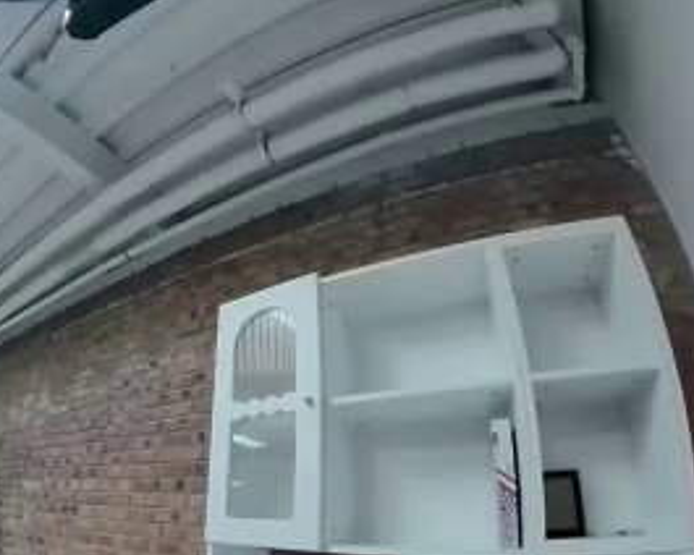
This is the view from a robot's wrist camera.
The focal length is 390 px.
In camera coordinates, pixel 182,239 has a depth of 178.5 centimetres.
From the camera's viewpoint, the farther of pixel 333,428 and pixel 341,339 is pixel 341,339.
Pixel 48,302 has a depth from the camera of 185.3 centimetres.
